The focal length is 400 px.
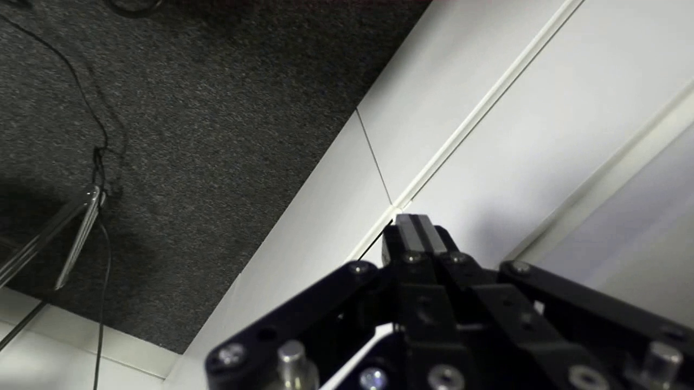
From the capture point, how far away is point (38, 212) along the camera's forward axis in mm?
1114

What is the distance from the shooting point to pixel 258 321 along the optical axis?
95 mm

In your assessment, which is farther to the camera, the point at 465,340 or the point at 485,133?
the point at 485,133

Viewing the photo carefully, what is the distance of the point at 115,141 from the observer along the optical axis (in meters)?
1.028

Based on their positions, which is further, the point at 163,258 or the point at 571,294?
the point at 163,258

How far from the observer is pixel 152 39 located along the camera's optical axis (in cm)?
91.8

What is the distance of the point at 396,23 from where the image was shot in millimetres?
927

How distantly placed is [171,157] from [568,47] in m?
0.979

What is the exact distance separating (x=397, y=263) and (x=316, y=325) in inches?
1.66

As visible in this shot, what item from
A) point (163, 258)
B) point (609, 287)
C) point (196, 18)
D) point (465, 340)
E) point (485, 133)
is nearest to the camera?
point (465, 340)

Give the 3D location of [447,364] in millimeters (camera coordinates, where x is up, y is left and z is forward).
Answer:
(-32, -19, 76)

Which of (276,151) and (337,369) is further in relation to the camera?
(276,151)

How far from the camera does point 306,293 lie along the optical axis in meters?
0.109

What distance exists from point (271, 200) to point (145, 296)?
0.547 m

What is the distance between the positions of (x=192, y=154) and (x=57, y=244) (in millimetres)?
524

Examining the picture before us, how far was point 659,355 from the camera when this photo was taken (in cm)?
9.4

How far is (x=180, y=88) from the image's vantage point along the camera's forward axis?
38.28 inches

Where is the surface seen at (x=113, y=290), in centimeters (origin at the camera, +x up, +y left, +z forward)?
(-29.4, 74.5, 125.3)

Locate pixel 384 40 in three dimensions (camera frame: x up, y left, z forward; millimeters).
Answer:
(372, -82, 946)

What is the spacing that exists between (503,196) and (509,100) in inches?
4.31

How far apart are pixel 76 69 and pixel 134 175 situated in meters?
0.286

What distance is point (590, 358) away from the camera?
0.261ft

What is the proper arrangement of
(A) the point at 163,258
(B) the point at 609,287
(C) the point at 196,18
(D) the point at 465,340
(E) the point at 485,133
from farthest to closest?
1. (A) the point at 163,258
2. (C) the point at 196,18
3. (E) the point at 485,133
4. (B) the point at 609,287
5. (D) the point at 465,340
